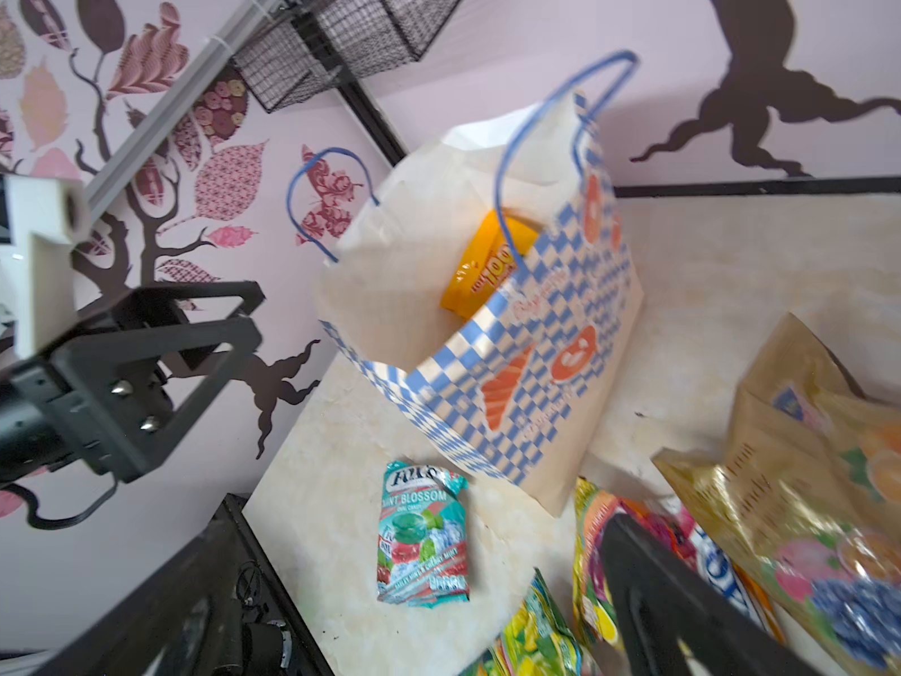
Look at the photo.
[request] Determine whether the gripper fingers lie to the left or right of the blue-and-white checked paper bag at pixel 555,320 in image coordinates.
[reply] left
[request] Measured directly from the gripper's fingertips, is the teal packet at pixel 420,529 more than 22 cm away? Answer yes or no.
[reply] yes
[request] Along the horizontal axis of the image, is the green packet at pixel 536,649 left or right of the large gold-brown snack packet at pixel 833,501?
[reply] left
